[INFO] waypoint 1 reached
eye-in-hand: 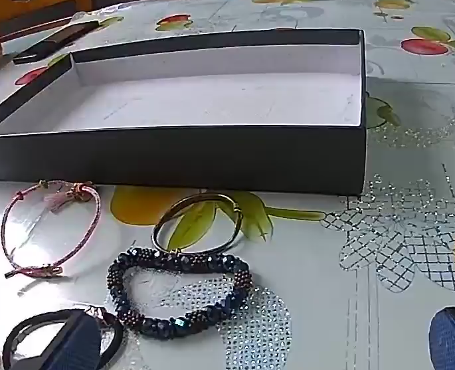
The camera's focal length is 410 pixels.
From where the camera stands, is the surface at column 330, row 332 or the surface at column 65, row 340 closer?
The surface at column 65, row 340.
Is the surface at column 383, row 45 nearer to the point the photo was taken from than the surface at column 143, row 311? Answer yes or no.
No.
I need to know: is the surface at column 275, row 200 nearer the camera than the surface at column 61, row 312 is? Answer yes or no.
No.
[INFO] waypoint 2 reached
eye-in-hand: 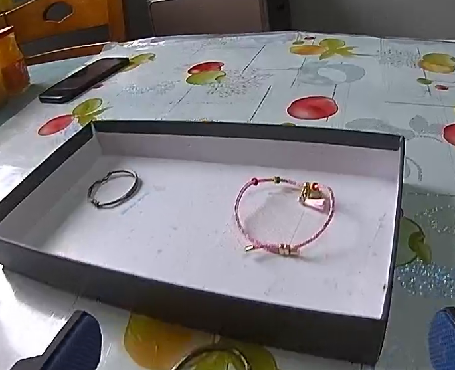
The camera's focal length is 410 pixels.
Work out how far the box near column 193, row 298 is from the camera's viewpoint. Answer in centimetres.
Approx. 20.1 centimetres.
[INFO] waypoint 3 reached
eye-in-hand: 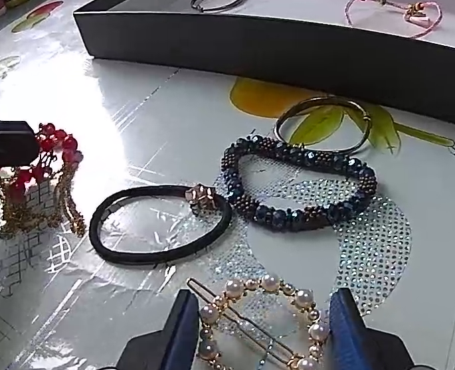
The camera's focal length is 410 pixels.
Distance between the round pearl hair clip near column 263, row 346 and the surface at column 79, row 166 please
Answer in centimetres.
Approx. 13.8 centimetres.
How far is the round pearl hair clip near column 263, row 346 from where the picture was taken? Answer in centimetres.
Approx. 12.2 centimetres.
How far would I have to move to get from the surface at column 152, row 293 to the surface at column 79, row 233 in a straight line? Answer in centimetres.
Approx. 5.0 centimetres.
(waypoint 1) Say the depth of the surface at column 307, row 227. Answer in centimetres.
Approx. 19.7 centimetres.
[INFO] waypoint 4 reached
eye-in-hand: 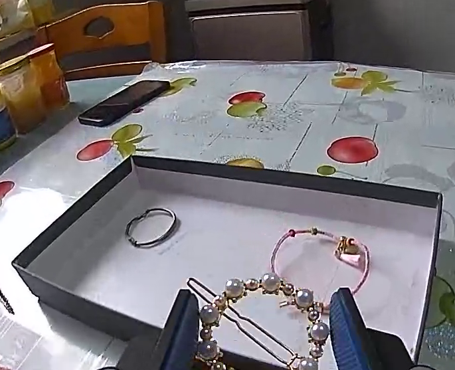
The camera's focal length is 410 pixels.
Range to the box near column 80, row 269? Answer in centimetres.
Approx. 33.2 centimetres.
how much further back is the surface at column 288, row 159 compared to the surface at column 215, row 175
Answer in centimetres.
Approx. 6.0 centimetres.
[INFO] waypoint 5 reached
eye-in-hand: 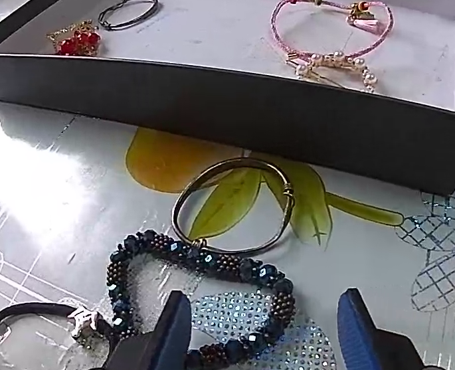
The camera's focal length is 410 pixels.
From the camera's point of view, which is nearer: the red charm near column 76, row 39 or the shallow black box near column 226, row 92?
The shallow black box.
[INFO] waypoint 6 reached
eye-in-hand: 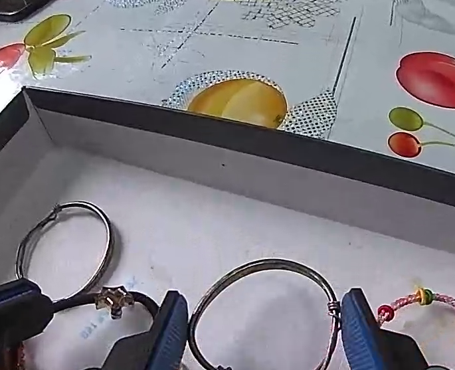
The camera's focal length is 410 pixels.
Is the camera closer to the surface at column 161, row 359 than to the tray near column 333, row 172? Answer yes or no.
Yes.
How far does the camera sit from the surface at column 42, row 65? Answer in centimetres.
Approx. 27.7 centimetres.
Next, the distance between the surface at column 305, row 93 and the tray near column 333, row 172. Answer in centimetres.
Approx. 8.8 centimetres.
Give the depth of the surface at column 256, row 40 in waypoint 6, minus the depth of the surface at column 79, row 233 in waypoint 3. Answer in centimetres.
8.6 centimetres.
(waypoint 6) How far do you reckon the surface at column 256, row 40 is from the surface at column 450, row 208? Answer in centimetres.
Approx. 17.5 centimetres.
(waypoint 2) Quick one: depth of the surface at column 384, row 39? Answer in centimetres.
Approx. 60.3 centimetres.
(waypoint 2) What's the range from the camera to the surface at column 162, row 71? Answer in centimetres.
Approx. 60.6 centimetres.
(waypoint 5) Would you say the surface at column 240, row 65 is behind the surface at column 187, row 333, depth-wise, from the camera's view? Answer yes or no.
Yes.
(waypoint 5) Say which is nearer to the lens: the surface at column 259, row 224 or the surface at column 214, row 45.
The surface at column 259, row 224.
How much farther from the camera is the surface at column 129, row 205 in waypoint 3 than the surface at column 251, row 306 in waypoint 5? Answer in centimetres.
4.7 centimetres.
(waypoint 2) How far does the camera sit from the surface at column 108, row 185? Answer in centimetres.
Approx. 36.2 centimetres.
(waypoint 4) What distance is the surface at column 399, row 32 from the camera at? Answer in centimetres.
Approx. 129.2 centimetres.
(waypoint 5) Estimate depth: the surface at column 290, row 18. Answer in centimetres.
Approx. 24.8 centimetres.
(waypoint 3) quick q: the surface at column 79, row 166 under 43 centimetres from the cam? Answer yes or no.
Yes.
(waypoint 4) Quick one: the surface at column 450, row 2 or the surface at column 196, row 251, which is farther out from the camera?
The surface at column 450, row 2.
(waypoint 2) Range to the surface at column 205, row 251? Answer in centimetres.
Approx. 27.3 centimetres.
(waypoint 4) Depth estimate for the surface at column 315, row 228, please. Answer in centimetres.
Approx. 31.4 centimetres.
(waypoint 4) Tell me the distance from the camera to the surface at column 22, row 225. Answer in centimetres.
Approx. 41.3 centimetres.
